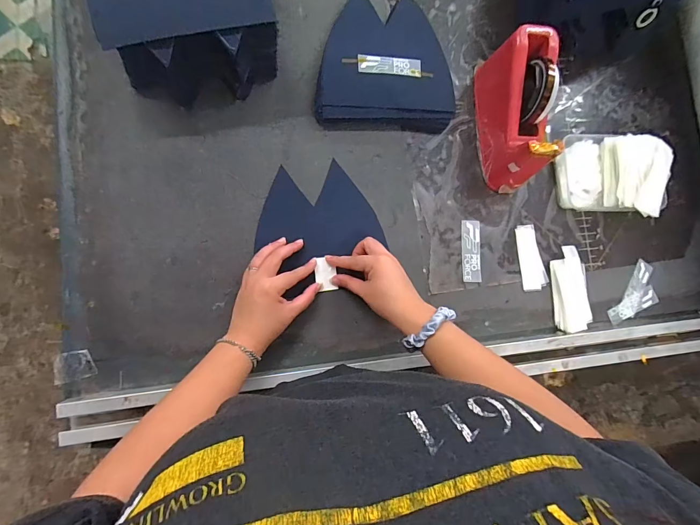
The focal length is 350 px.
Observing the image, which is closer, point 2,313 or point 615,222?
point 615,222

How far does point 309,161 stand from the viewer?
0.52 m

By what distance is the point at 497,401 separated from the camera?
0.731 feet

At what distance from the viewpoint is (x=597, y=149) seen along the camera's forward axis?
1.802 feet

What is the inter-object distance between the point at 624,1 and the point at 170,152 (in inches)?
27.06

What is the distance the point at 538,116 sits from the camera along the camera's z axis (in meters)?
0.48

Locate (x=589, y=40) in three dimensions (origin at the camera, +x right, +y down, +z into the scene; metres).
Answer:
(0.379, -0.350, 0.551)

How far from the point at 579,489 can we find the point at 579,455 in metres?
0.03

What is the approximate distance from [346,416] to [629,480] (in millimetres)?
159

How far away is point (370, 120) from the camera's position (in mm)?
527

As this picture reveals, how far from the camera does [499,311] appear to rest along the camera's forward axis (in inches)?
21.23

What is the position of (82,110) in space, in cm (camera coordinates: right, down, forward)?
(-37.2, -21.2, 48.6)

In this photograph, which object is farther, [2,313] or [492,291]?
[2,313]

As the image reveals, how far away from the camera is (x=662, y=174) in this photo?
0.54 m

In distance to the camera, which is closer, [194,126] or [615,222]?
[194,126]

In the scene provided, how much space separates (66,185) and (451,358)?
21.49 inches

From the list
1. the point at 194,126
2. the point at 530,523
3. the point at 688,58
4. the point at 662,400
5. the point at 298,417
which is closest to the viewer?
the point at 530,523

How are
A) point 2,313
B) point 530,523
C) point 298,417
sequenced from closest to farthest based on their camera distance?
point 530,523 < point 298,417 < point 2,313

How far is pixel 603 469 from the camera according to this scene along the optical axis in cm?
19.5

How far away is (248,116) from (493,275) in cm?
43.9

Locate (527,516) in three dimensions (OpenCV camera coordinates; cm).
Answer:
(8.1, 11.6, 16.0)

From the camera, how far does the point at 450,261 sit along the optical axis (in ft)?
1.76

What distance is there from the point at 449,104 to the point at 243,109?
0.31m
